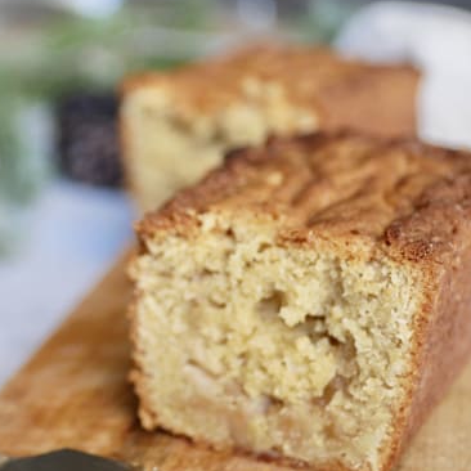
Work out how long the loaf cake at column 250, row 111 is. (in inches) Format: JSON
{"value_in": 4.9}
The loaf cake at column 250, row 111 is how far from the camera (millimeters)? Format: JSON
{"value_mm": 654}
